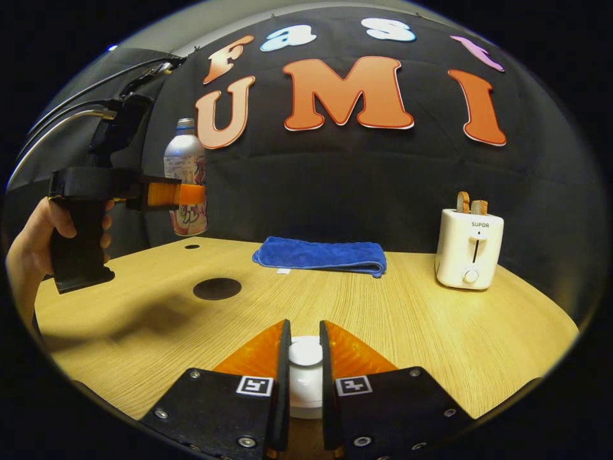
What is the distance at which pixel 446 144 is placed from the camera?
39.6 centimetres

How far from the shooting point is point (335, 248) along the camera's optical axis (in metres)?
0.54

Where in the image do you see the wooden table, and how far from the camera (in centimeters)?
(403, 320), 25.3 centimeters

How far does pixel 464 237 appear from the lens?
285 mm

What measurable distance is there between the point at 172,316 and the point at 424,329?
1.291ft

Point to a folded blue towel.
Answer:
[320, 254]

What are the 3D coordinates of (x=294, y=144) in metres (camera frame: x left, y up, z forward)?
(0.034, 0.277, 0.531)

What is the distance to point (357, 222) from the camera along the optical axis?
0.55 metres

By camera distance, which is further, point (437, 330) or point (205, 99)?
point (205, 99)

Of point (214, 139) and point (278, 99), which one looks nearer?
point (278, 99)

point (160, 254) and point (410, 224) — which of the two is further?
point (160, 254)

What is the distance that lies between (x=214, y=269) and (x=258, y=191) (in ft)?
0.98

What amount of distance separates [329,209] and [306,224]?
85 mm

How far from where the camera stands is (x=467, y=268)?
0.928ft

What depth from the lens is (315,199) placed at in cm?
56.7

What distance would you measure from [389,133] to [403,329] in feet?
1.62

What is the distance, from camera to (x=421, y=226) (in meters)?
0.50

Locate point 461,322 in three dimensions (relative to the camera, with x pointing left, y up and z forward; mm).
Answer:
(-240, -158, 211)

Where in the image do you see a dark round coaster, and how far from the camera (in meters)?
[217,289], 0.362 meters

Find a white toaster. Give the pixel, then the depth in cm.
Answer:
[470, 249], 27.8 cm

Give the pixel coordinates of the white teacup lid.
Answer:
[305, 354]

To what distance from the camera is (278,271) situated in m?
0.46
